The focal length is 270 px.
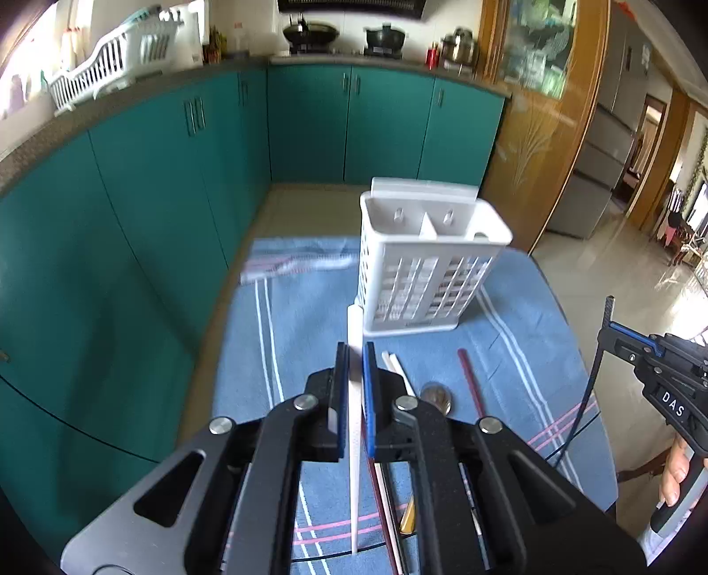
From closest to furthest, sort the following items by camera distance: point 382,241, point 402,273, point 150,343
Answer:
point 382,241
point 402,273
point 150,343

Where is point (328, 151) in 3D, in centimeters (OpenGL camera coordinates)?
(-13.8, 71.0, -136.7)

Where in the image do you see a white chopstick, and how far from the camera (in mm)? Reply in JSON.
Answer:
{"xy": [354, 323], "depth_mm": 134}

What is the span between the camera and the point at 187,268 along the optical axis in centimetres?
67.4

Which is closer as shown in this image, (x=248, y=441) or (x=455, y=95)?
(x=248, y=441)

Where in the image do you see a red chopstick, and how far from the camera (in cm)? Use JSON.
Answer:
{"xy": [471, 385], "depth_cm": 28.6}

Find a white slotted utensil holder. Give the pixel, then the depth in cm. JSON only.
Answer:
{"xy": [425, 266], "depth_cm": 24.3}

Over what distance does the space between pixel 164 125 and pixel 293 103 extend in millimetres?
908

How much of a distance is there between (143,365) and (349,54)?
1.606 metres

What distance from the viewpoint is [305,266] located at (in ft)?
1.285

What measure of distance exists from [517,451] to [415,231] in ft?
0.879

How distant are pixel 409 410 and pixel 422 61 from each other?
6.637ft

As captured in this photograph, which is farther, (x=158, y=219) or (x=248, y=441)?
(x=158, y=219)

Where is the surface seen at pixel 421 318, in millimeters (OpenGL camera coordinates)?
(80, -45, -314)

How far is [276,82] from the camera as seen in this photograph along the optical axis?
106.2 cm

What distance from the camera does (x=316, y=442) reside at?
2.49 inches

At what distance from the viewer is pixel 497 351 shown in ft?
1.048

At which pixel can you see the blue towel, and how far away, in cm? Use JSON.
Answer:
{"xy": [310, 310], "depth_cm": 34.4}

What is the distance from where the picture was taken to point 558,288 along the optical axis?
46.14 inches

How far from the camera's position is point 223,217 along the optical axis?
89.1cm

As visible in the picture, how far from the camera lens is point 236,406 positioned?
0.249 metres
